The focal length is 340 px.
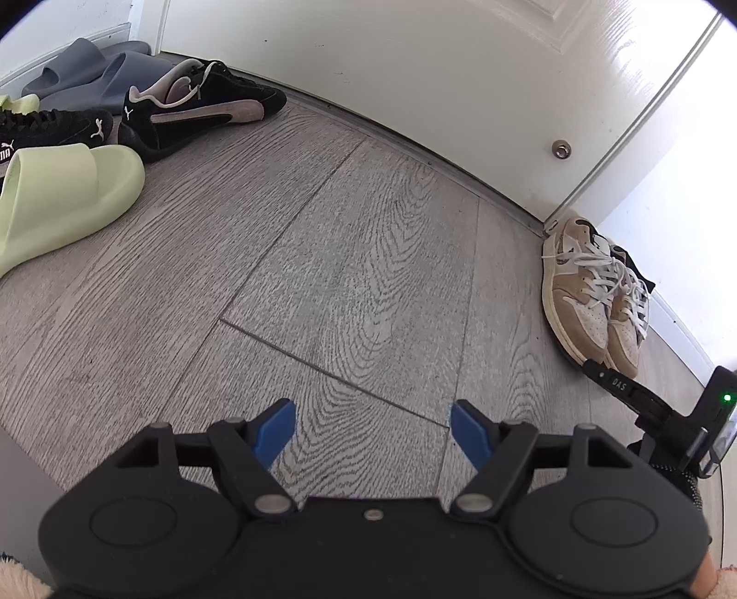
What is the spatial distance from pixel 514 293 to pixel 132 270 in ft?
1.305

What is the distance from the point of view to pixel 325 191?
35.3 cm

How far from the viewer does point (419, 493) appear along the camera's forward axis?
220mm

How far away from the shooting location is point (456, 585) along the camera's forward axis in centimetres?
3.9

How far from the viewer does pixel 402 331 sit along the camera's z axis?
29.3 centimetres

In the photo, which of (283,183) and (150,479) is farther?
(283,183)

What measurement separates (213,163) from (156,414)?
0.264m

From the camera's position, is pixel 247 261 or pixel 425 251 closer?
pixel 247 261

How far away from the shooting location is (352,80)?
0.420 meters

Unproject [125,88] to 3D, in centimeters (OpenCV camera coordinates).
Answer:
(-31.3, -28.8, 26.3)

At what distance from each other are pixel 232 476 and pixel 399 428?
189mm

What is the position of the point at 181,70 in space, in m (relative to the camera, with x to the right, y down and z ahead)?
(-0.211, -0.270, 0.252)

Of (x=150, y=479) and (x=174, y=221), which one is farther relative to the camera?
(x=174, y=221)

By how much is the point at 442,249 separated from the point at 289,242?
174 mm

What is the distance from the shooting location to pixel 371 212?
0.364 m

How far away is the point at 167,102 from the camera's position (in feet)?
0.873

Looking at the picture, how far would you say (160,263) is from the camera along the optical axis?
9.04 inches

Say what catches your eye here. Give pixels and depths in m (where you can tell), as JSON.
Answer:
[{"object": "lime slides", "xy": [69, 194]}, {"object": "grey slides", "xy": [92, 69]}, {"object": "black sneakers", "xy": [198, 111], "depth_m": 0.268}]
